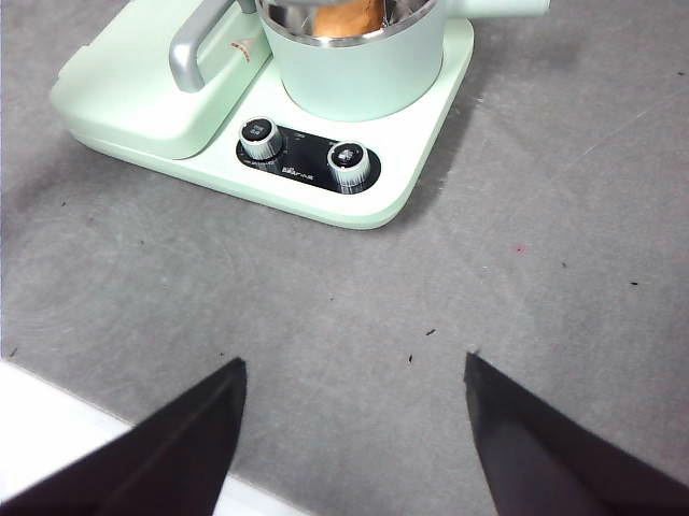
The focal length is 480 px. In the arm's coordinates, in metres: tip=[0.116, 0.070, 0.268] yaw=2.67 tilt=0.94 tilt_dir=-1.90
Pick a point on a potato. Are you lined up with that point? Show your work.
Potato: pixel (347, 18)
Going straight down, the gripper lands at: (420, 492)
Error right in the image ≈ -0.028 m
Error up in the image ≈ 0.320 m
Image right, in the arm's axes = (cos(yaw), sin(yaw)) = (cos(2.67), sin(2.67)) = (-0.891, 0.454)
Image up, in the arm's axes = (-sin(yaw), cos(yaw)) = (-0.454, -0.891)
Move = error right × image right + error up × image up = -0.028 × (-0.891, 0.454) + 0.320 × (-0.454, -0.891) = (-0.120, -0.298) m
New position = tip + move = (0.116, 0.070) + (-0.120, -0.298) = (-0.004, -0.228) m
Length of the move = √((-0.120)² + (-0.298)²) = 0.321 m
Lined up (within 0.02 m)? 0.321 ≥ 0.02, so no
